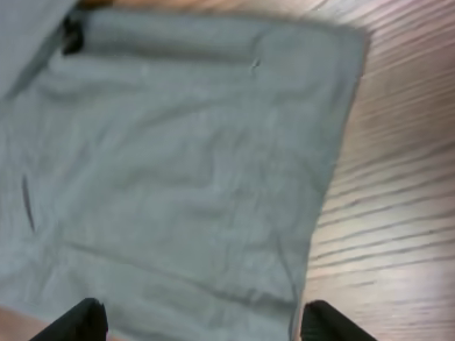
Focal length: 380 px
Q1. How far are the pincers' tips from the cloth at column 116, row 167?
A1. About 22.7 centimetres straight-line.

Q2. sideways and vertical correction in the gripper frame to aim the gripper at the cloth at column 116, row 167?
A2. The gripper should go 7.1 centimetres left and 4.5 centimetres down.

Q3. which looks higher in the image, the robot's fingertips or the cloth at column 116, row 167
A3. The cloth at column 116, row 167 is higher in the image.

